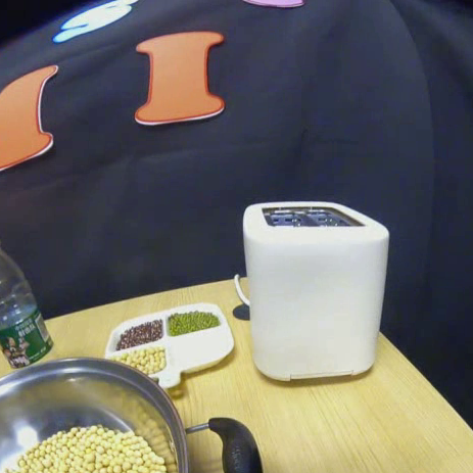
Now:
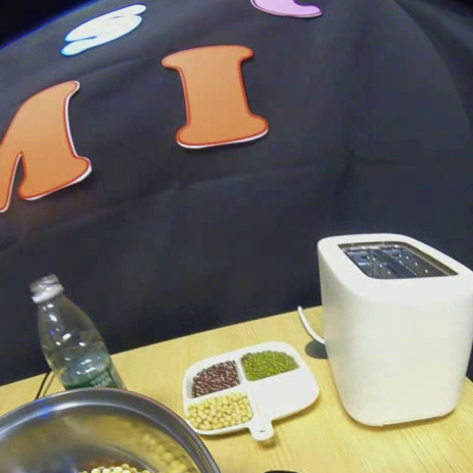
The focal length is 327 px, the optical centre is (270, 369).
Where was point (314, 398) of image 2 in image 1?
[227, 353]
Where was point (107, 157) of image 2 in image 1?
[68, 133]
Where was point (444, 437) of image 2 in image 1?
[356, 397]
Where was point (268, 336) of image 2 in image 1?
[199, 299]
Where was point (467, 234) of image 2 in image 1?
[416, 215]
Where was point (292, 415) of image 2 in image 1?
[204, 368]
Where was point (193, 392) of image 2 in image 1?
[117, 347]
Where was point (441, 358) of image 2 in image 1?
[351, 312]
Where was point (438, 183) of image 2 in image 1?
[392, 165]
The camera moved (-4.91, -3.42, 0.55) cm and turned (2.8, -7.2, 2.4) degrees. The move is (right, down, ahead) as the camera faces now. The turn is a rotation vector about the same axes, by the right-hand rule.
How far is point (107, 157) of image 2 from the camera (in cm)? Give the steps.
Match in image 1: (68, 133)
Lens distortion: too large to triangulate
Depth by eye: about 39.6 cm
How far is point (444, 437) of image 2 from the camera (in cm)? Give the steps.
Match in image 1: (356, 397)
Lens distortion: too large to triangulate
Depth by eye: about 27.3 cm
